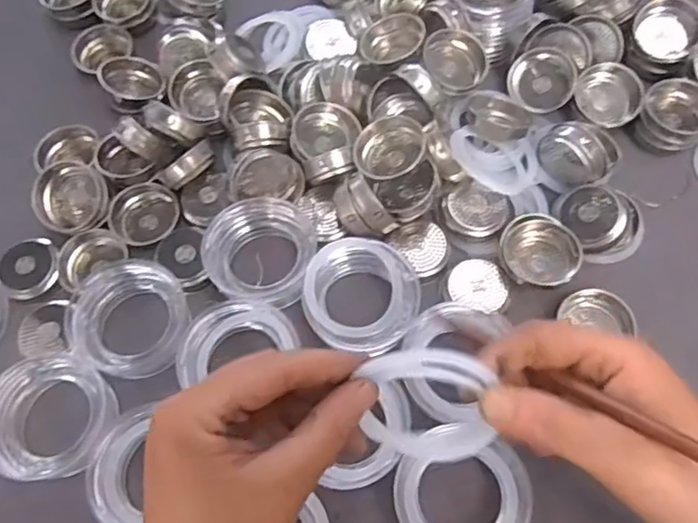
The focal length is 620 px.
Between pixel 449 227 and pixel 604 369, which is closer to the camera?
pixel 604 369

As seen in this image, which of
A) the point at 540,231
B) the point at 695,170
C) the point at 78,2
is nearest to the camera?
the point at 540,231

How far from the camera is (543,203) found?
0.413 metres

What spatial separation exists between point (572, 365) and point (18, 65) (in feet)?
1.805

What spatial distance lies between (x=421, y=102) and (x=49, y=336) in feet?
0.915

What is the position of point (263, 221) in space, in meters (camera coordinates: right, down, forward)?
(-0.055, -0.026, 0.402)

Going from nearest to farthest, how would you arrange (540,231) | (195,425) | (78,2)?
1. (195,425)
2. (540,231)
3. (78,2)

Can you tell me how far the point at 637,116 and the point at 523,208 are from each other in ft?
0.335

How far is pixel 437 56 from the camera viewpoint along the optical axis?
0.429 metres

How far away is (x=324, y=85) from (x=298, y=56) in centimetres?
6.8

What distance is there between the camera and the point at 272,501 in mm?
221

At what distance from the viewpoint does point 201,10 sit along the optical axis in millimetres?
469

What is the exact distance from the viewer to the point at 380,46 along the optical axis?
1.456 ft

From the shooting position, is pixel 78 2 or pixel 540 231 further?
pixel 78 2

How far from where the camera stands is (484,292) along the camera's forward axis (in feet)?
1.247

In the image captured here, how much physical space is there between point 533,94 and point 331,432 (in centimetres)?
32.1

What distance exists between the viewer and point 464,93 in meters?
0.428

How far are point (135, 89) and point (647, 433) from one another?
0.411m

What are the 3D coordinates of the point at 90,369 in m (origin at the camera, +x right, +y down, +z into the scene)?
(-0.152, 0.063, 0.364)

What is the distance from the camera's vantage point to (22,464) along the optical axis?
1.131 feet

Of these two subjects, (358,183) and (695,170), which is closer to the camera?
(358,183)

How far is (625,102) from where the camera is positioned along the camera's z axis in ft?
1.421

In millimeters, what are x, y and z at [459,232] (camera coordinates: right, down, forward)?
(72, -19, 402)
